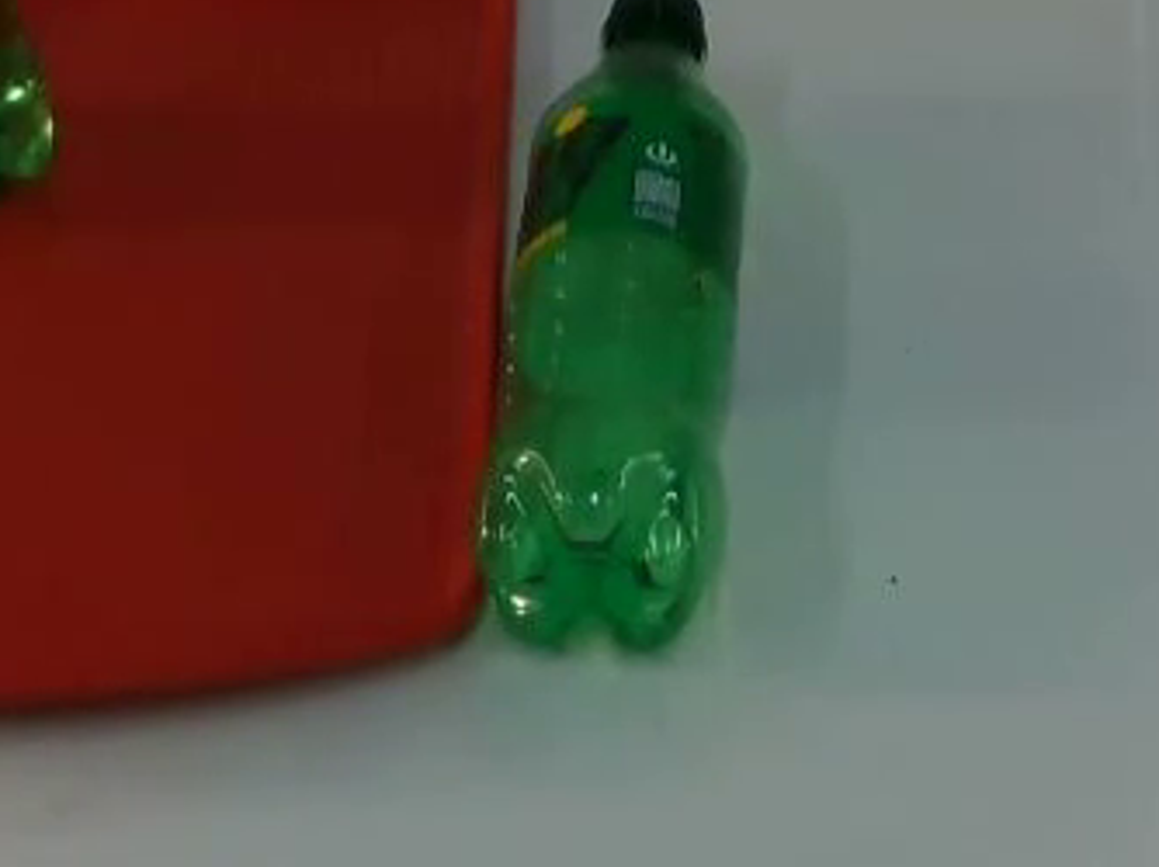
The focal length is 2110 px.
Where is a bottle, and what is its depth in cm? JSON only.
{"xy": [598, 511], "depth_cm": 48.2}
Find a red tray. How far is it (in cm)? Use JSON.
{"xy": [137, 431], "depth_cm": 57.7}
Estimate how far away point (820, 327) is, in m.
0.591
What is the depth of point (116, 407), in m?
0.583
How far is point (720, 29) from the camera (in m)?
0.690
